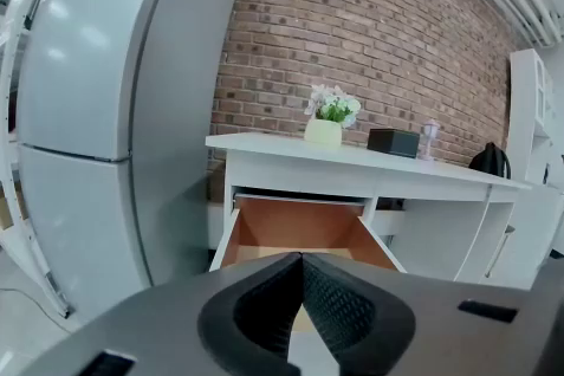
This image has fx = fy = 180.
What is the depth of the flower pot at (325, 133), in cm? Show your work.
True size ≈ 12.1 cm
Opposite edges: (305, 128), (341, 136)
Size in pixels = √((341 - 305)² + (136 - 128)²) = 37 px
Distance = focal length · true size / size in pixels = 180 · 12.1 / 37 = 58.9 cm
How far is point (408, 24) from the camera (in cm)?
84.3
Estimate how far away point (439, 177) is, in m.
0.419
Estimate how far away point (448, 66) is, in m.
0.943
